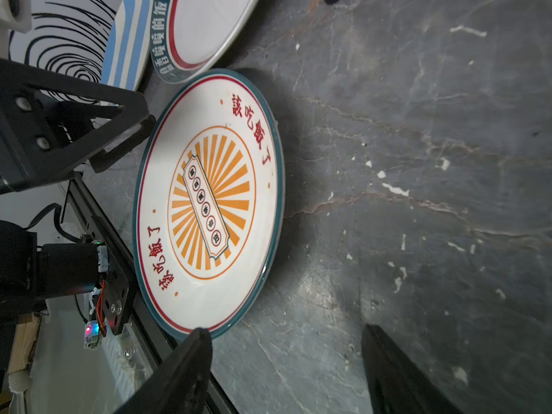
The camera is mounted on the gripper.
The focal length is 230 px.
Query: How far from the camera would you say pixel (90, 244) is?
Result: 0.319 meters.
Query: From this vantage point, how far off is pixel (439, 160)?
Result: 0.104 meters.
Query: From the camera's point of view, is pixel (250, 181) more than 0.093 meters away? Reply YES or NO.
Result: YES.
